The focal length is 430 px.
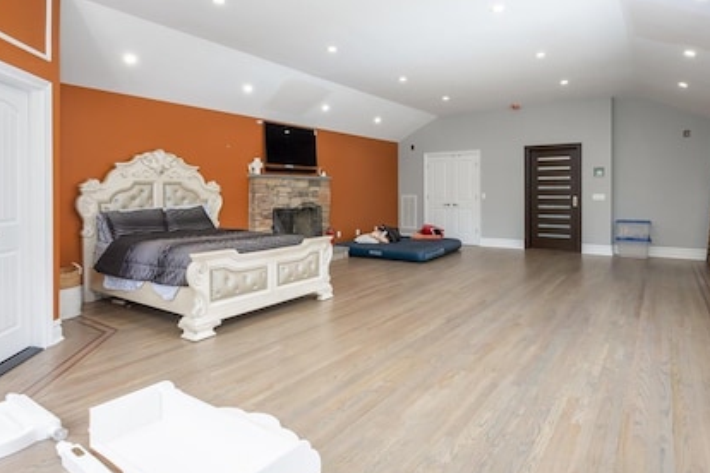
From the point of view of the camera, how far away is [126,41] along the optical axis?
4423mm

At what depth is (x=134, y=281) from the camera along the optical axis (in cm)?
432

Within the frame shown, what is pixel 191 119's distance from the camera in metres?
5.87

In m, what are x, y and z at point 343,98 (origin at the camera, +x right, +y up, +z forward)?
(-0.16, 2.30, 7.02)

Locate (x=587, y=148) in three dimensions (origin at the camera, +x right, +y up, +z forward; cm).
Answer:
(426, 162, 748)

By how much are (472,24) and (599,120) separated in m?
4.61

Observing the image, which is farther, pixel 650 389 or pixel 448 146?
pixel 448 146

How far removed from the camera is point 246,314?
4.36 metres

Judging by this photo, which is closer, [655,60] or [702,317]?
[702,317]

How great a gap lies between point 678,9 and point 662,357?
104 inches

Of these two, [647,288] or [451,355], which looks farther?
[647,288]

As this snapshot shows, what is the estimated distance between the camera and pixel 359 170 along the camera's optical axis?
881 centimetres

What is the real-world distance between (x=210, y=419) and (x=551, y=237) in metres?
7.48

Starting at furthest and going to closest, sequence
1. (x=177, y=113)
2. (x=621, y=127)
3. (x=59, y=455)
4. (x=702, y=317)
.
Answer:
(x=621, y=127), (x=177, y=113), (x=702, y=317), (x=59, y=455)

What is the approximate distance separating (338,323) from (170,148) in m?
3.36

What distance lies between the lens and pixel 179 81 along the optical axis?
5297 mm

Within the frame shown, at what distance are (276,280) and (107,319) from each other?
5.16 feet

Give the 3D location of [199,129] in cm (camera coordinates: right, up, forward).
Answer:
(-207, 148, 597)

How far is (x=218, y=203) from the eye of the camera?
6.08 meters

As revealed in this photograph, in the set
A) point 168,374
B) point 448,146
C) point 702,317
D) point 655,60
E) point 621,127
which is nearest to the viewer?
point 168,374

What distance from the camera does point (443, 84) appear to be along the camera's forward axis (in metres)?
6.47

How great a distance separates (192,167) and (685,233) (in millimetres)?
7885

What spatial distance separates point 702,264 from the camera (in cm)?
644
